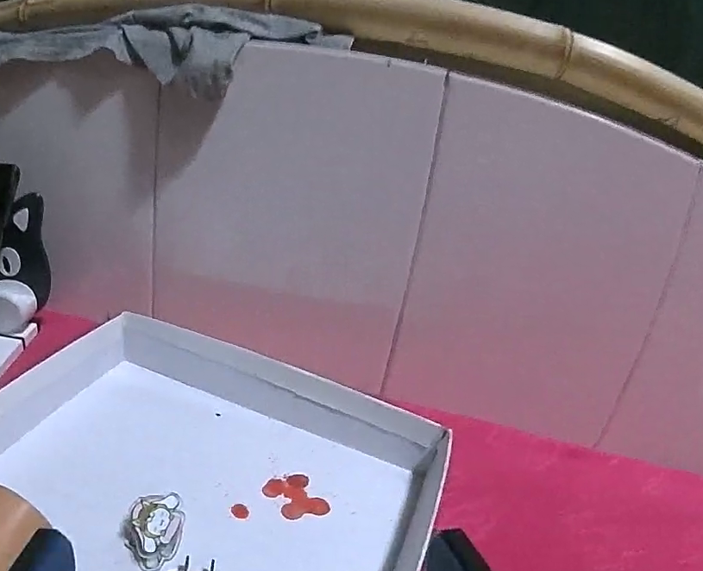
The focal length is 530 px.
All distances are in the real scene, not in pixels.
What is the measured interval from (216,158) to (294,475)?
0.229 meters

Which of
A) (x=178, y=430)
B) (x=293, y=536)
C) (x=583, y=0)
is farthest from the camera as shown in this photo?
(x=583, y=0)

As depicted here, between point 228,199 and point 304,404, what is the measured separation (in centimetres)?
15.8

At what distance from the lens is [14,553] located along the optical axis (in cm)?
17.2

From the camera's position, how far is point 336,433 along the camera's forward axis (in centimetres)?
35.0

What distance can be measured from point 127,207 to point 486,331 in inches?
11.53

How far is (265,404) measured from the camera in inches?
14.16

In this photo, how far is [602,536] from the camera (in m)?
0.314

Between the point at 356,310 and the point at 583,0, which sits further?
the point at 583,0

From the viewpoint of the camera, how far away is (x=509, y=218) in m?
0.364

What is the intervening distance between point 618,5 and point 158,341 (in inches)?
22.63

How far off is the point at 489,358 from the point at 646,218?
165 mm

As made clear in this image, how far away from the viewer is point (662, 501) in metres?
0.360

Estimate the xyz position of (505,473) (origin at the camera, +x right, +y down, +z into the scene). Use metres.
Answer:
(0.116, 0.130, 0.361)

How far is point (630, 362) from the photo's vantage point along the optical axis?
0.386 meters

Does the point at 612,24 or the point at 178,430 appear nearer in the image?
the point at 178,430

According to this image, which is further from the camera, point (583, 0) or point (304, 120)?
point (583, 0)

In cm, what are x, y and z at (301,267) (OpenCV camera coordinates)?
(-3.7, -1.3, 39.5)

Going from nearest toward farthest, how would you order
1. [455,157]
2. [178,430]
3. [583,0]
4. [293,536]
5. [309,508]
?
1. [293,536]
2. [309,508]
3. [178,430]
4. [455,157]
5. [583,0]

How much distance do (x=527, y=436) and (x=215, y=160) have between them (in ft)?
1.063

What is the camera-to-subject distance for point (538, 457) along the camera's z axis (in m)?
0.386

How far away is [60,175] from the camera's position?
385mm

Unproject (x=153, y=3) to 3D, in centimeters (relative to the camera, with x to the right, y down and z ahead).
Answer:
(-13.9, -22.9, 35.4)
